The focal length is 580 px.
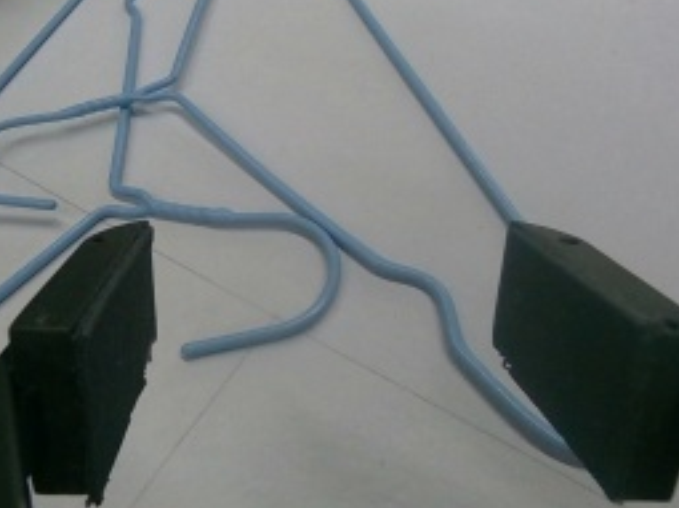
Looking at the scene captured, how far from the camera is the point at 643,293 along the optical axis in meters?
0.08

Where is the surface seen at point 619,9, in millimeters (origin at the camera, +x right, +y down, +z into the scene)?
(121, -108, 264)

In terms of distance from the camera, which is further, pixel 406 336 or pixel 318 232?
pixel 318 232

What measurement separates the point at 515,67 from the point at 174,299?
16.8cm

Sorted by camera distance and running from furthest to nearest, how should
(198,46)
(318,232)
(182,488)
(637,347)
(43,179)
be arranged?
(198,46) → (43,179) → (318,232) → (182,488) → (637,347)

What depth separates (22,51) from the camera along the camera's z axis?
28.3cm

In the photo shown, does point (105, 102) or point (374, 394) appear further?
point (105, 102)

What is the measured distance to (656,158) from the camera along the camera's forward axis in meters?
0.21

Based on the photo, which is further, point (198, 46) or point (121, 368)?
point (198, 46)

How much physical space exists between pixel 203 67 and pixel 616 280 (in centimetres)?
22.8

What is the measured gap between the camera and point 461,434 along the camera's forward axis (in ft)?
0.53

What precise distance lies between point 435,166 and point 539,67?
0.07 metres

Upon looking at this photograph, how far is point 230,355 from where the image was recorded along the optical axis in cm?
18.1

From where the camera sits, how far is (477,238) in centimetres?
19.9

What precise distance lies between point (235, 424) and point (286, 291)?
46 mm

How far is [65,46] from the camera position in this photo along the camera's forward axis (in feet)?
0.94

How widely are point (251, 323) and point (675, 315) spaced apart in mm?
132

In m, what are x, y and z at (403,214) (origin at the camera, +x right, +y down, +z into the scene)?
(0.022, -0.014, 0.207)

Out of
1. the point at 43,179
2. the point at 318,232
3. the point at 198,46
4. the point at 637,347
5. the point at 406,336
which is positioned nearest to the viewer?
the point at 637,347

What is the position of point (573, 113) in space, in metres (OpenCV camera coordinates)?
(0.088, -0.054, 0.229)

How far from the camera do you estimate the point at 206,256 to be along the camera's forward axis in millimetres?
203

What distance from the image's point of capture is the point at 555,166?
0.703 ft

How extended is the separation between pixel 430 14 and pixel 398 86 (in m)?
0.05
